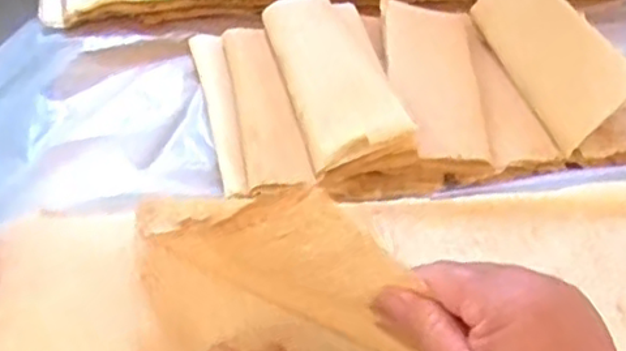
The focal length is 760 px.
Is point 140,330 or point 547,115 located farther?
point 547,115

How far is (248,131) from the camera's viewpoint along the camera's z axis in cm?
74.3

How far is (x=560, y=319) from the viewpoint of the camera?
0.331 meters

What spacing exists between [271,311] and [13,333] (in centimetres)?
17.1

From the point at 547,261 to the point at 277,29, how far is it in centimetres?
41.5

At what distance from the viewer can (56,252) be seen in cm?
54.6

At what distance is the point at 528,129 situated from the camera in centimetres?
76.9

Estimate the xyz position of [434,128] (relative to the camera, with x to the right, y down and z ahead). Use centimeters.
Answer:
(11.6, -4.5, 72.4)

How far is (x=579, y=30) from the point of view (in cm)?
78.4

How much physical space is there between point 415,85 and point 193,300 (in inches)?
14.15

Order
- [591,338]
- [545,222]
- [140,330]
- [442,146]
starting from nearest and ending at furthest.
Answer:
[591,338]
[140,330]
[545,222]
[442,146]

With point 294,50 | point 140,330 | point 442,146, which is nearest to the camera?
point 140,330

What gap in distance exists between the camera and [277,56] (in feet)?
2.699

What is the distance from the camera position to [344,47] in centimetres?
81.3

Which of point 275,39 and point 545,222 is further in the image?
point 275,39

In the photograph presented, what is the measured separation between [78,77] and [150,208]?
0.348m

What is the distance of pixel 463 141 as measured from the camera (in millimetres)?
727

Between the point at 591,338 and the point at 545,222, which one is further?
the point at 545,222

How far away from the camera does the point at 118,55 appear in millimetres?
846

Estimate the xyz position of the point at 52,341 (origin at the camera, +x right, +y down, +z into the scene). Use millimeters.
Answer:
(-171, 109, 503)

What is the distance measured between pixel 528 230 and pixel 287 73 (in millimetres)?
331

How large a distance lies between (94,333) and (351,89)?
1.197 ft

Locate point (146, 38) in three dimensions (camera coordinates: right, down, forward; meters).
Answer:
(-0.187, -0.154, 0.861)
